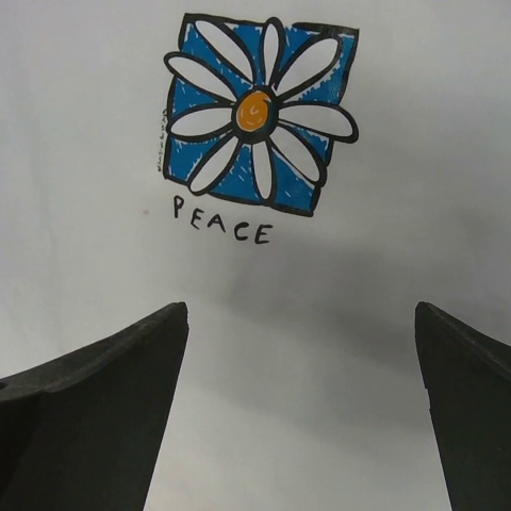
1. Where does the printed daisy square seen at (x=257, y=119) sit, left or right, with respect to the gripper? Answer in a sentence.
It's left for the printed daisy square seen at (x=257, y=119).
2. I need the distance from the fingertips to the white T-shirt seen at (x=477, y=186). Tell me briefly.
77 mm away.
3. After going 130 mm forward, am I still short of the printed daisy square seen at (x=257, y=119)?
No
